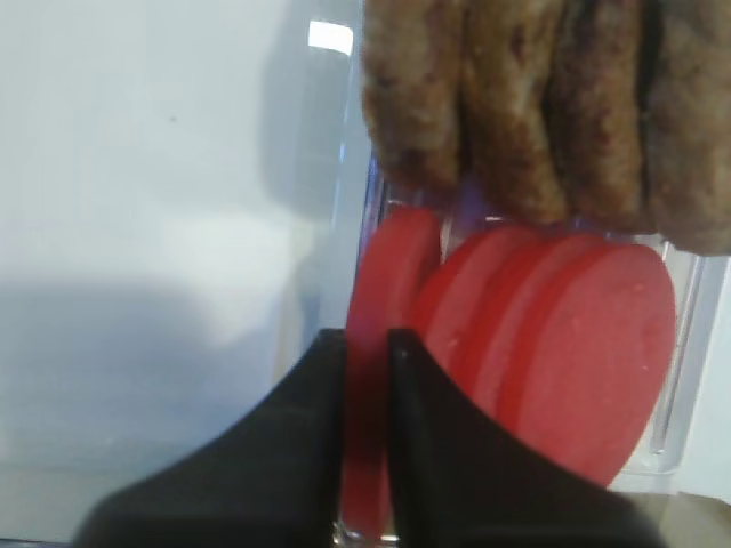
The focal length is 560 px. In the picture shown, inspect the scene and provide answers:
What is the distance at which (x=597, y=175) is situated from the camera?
12.5 cm

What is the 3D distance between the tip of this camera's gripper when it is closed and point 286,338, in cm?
6.3

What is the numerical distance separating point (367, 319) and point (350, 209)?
6.6 centimetres

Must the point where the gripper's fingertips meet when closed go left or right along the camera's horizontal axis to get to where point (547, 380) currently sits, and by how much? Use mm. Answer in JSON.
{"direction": "right", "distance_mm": 45}

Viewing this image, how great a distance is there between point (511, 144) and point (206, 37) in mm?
99

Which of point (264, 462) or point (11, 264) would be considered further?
point (11, 264)

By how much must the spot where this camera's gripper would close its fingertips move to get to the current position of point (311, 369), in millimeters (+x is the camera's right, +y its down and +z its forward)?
(-10, -6, -26)

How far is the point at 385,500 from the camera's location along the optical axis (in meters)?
0.124

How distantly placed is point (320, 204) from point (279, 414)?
10.1 cm

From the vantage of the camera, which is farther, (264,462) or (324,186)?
(324,186)

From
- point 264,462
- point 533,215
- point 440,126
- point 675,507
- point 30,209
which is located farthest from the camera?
point 675,507

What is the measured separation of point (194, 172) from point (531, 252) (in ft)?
0.333

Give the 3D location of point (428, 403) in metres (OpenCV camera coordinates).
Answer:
(0.009, 0.022, 0.086)

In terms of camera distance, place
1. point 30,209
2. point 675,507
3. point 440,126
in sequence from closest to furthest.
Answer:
point 440,126 → point 30,209 → point 675,507

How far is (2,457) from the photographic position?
6.95 inches

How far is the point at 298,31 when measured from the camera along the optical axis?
0.167m

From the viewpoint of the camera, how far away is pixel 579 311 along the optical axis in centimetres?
14.3

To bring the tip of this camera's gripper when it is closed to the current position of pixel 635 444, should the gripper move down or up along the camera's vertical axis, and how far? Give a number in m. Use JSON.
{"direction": "down", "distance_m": 0.035}

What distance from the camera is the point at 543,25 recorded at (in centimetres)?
11.2

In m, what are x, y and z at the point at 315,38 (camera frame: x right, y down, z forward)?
(-0.016, -0.065, 0.167)

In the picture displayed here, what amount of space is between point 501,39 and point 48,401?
0.548ft

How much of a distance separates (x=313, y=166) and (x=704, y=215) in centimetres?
10.5

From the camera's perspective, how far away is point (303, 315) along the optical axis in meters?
0.179

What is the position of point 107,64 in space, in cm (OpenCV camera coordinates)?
(-7.6, -5.6, 16.4)

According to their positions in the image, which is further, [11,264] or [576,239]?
[11,264]

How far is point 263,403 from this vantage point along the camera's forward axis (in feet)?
0.280

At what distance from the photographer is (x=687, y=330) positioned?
7.58 inches
